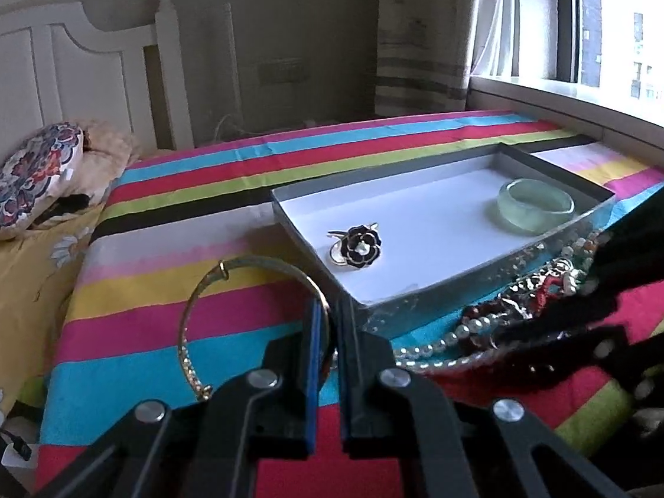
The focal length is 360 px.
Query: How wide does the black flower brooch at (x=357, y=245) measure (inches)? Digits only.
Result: 1.5
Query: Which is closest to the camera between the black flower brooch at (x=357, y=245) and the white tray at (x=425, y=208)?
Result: black flower brooch
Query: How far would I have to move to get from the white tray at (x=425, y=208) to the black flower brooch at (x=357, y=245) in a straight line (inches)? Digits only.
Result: 4.3
